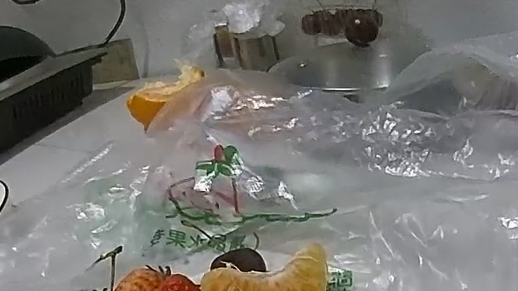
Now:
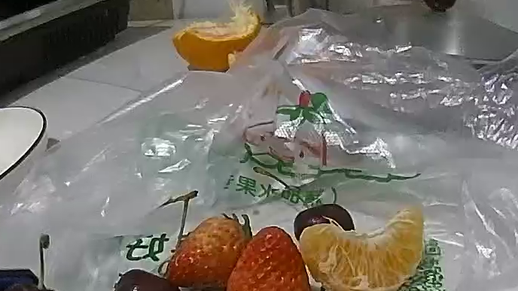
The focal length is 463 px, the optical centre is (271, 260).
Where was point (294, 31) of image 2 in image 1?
[206, 90]
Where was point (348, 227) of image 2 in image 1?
[253, 268]
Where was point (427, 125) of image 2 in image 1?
[323, 164]
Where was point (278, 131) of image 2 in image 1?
[197, 186]
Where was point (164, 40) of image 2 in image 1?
[123, 102]
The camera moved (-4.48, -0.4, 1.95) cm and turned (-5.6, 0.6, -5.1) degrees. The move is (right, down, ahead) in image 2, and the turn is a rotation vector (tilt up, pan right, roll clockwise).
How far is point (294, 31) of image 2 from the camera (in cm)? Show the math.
Match in image 1: (206, 90)
Lens distortion: too large to triangulate
Depth by eye: about 24.5 cm
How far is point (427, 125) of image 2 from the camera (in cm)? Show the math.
Match in image 1: (323, 164)
Lens distortion: too large to triangulate
Depth by eye: about 20.4 cm
